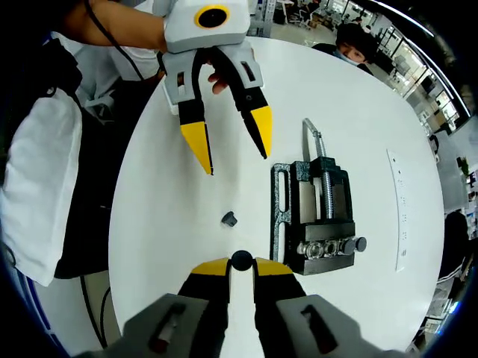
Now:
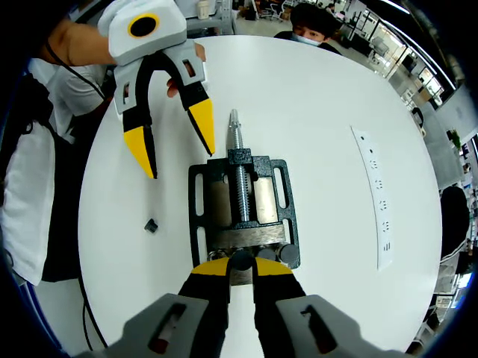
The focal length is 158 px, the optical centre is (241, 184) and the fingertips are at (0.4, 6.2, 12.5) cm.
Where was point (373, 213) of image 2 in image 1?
[396, 223]
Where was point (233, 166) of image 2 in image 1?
[321, 171]
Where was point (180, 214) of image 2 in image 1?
[262, 209]
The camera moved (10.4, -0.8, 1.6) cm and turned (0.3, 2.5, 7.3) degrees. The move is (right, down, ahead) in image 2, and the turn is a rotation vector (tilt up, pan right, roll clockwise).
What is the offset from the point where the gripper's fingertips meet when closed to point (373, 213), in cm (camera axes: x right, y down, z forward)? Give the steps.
In image 1: (396, 223)
Lens distortion: too large to triangulate
Estimated depth ≈ 21.0 cm
Right of the camera ≈ 23.9 cm
Down from the camera ≈ 5.4 cm
From the fingertips = (right, down, depth) - fingertips = (23.9, 5.4, 21.0) - (0.4, 6.2, 12.5) = (23.5, -0.8, 8.5) cm
Between the fingers? no
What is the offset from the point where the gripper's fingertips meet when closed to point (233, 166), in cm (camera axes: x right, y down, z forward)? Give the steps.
In image 1: (321, 171)
Lens distortion: too large to triangulate
Estimated depth ≈ 17.9 cm
Right of the camera = (x - centre x) · depth / focal length = (233 - 241) · 17.9 / 158 = -0.9 cm
Down from the camera = (y - centre y) · depth / focal length = (166 - 184) · 17.9 / 158 = -2.0 cm
From the fingertips = (right, down, depth) - fingertips = (-0.9, -2.0, 17.9) - (0.4, 6.2, 12.5) = (-1.3, -8.2, 5.4) cm
Between the fingers? no
